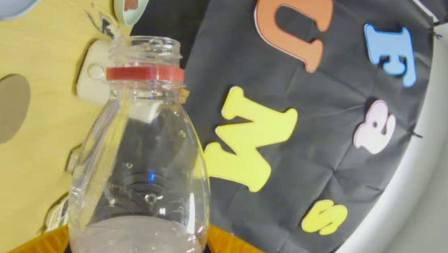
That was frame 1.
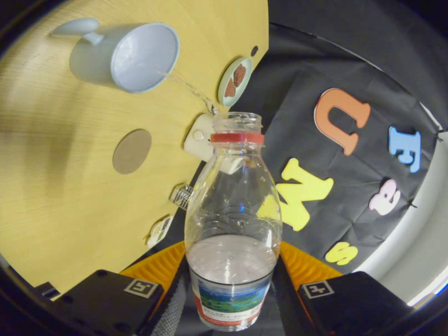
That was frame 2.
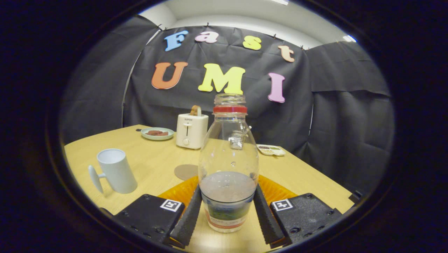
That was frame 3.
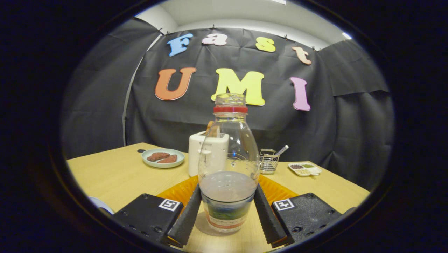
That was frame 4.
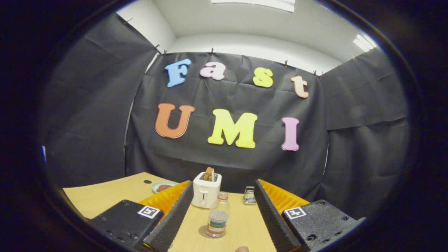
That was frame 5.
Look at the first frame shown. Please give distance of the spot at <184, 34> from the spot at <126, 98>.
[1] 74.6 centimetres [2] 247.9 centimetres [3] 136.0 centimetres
1
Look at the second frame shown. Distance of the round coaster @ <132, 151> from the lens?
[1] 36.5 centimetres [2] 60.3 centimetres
1
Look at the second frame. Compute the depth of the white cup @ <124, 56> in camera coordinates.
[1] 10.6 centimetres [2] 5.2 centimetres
1
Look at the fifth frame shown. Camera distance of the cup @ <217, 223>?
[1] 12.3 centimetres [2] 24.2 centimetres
2
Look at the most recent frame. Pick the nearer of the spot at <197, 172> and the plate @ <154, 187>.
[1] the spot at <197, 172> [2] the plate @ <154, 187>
2
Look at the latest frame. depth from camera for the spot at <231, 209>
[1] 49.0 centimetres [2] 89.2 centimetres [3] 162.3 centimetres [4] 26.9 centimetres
1
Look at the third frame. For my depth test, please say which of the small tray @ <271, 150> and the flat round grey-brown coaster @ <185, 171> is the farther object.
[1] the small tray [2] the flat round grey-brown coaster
1
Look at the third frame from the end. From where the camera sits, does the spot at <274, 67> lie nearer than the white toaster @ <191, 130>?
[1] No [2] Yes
1
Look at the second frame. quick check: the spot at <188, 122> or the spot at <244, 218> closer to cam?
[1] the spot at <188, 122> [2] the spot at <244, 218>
2
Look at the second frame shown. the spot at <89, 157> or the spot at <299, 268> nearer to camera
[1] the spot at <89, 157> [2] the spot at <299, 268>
2
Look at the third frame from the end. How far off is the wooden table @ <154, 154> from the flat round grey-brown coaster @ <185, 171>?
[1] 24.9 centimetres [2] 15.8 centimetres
2
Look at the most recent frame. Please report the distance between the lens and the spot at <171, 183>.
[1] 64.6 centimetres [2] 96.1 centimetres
1
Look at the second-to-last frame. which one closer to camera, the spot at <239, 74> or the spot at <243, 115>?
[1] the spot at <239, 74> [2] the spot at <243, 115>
2
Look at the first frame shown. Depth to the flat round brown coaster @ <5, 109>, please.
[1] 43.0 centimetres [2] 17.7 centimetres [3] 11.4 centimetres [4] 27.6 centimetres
4
